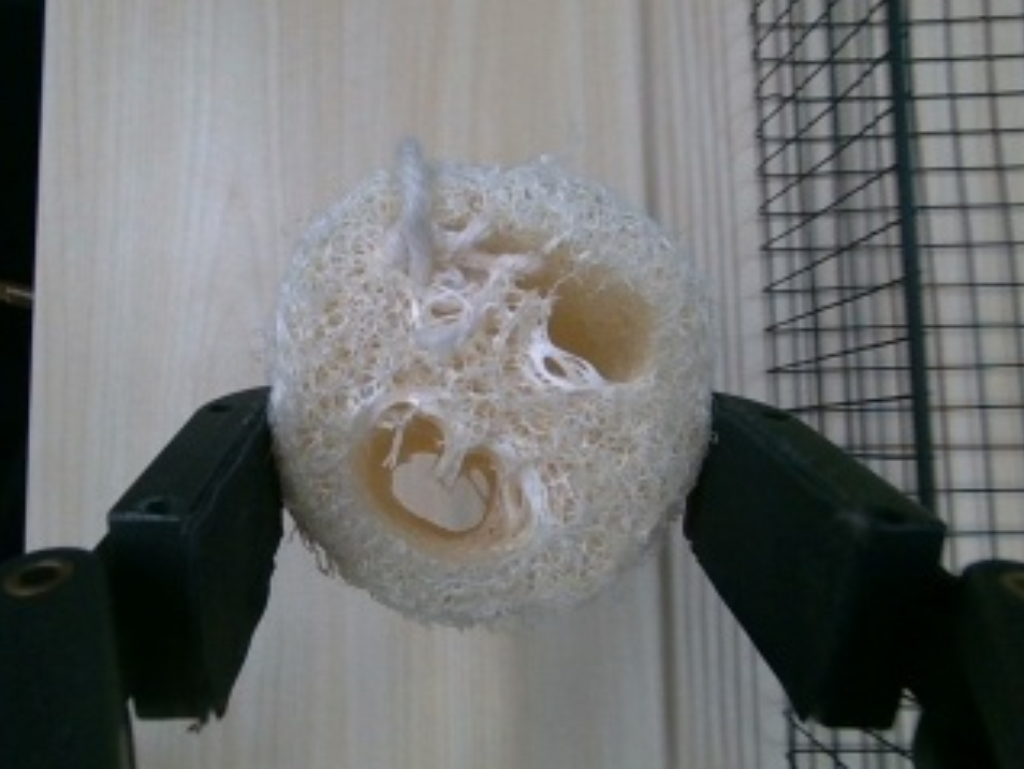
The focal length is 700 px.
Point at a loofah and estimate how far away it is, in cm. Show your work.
Location: (491, 342)
Opposite edges: (462, 621), (516, 167)
Apparent size = √((516 - 462)² + (621 - 167)²) = 457 px
Real size ≈ 5.6 cm
Distance from the camera = focal length · real size / apparent size = 700 · 5.6 / 457 = 8.6 cm
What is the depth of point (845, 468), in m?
0.074
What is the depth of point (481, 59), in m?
0.239
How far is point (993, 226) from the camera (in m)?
0.227
